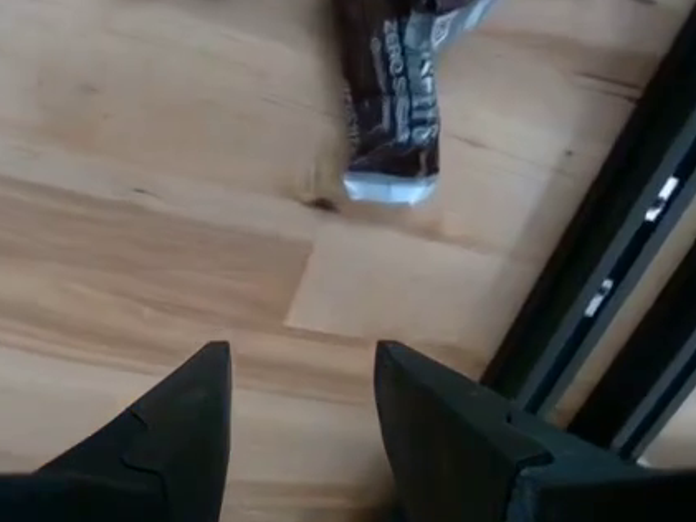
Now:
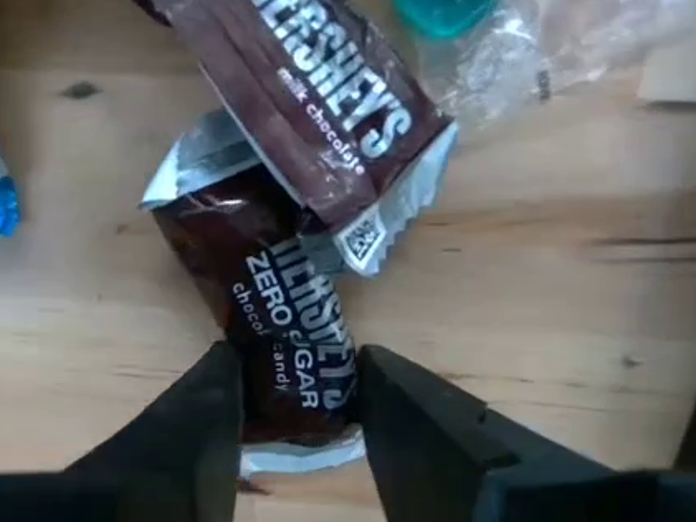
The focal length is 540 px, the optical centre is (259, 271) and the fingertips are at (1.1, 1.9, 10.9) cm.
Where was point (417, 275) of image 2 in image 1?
[477, 68]
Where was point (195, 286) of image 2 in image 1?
[336, 40]
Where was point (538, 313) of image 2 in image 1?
[532, 110]
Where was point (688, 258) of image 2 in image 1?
[614, 93]
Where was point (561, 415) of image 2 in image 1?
[521, 182]
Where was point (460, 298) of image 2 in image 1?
[494, 89]
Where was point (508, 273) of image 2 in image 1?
[524, 79]
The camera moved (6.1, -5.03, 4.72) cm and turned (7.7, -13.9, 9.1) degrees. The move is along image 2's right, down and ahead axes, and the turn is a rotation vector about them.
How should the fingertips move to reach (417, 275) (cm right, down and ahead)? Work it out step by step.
Same point in image 1: (477, 68)
Lens distortion: small
Without the rotation = (477, 68) rotated by (-7.7, 13.9, -9.1) degrees = (599, 82)
Shift in y = 82 - 275 = -193 px
Pixels from centre = 82 - 271 = -189 px
Depth = (focal length * move down - pixels from centre * move ahead) / shift = (540 * (-5.03) - (-189) * 4.72) / (-193) = (-2716.2 - (-892.08)) / (-193) = -1824.12 / (-193) = 9.5 cm
Right of the camera = (x - centre x) * depth / focal length = (417 - 259) * 9.5 / 540 = 2.8 cm
Down from the camera = (y - centre y) * depth / focal length = (275 - 271) * 9.5 / 540 = 0.1 cm
Offset = (right, down, depth) - fingertips = (2.8, 0.1, 9.5) - (1.1, 1.9, 10.9) = (1.7, -1.8, -1.4) cm
Between the fingers? no
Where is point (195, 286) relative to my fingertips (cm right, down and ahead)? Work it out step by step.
Same point in image 1: (336, 40)
Lens distortion: small
Without the rotation = (336, 40) rotated by (-7.7, 13.9, -9.1) degrees = (436, 92)
Shift in x = 436 - 195 = 241 px
Pixels from centre = 436 - 259 = 177 px
Depth = (focal length * move right - pixels from centre * move ahead) / shift = (540 * 6.1 - 177 * 4.72) / 241 = (3294 - 835.44) / 241 = 2458.56 / 241 = 10.2 cm
Right of the camera = (x - centre x) * depth / focal length = (195 - 259) * 10.2 / 540 = -1.2 cm
Down from the camera = (y - centre y) * depth / focal length = (286 - 271) * 10.2 / 540 = 0.3 cm
Offset = (right, down, depth) - fingertips = (-1.2, 0.3, 10.2) - (1.1, 1.9, 10.9) = (-2.3, -1.6, -0.7) cm
Between the fingers? maybe
